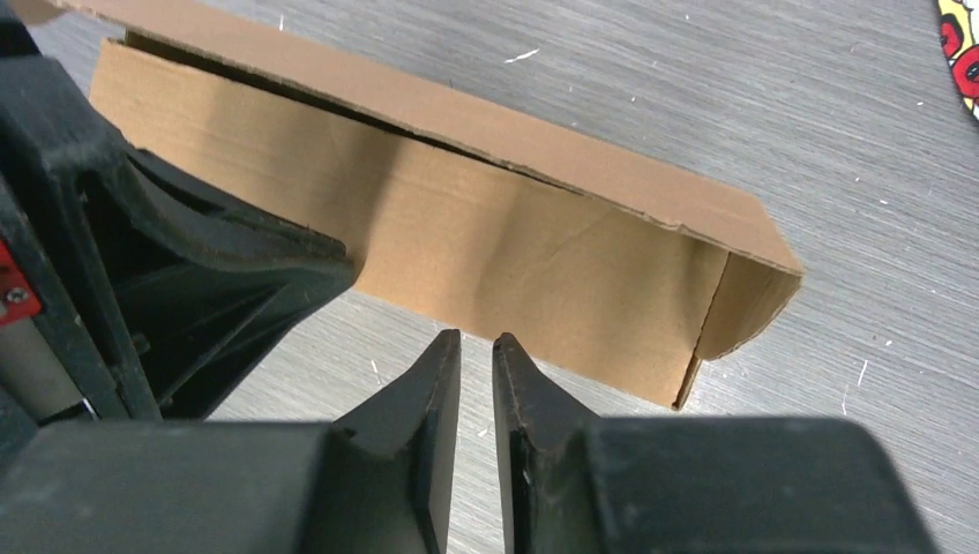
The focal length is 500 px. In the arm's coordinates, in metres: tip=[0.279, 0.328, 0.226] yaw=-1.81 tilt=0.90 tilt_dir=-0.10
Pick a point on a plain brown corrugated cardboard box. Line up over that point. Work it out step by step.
Plain brown corrugated cardboard box: pixel (524, 231)
Spot straight below the gripper: (488, 335)
Offset right in the image ≈ 0.014 m
Offset up in the image ≈ 0.037 m
Image right, in the arm's axes = (cos(yaw), sin(yaw)) = (cos(-1.81), sin(-1.81)) = (-0.237, -0.972)
Image up, in the arm's axes = (-sin(yaw), cos(yaw)) = (0.972, -0.237)
Move = offset right · image right + offset up · image up = 0.014 · (-0.237, -0.972) + 0.037 · (0.972, -0.237) = (0.033, -0.022) m
New position = tip + move = (0.279, 0.328) + (0.033, -0.022) = (0.312, 0.306) m
Length of the move = √(0.033² + (-0.022)²) = 0.040 m
Lined up before the move (within 0.02 m)? 0.040 ≥ 0.02, so no
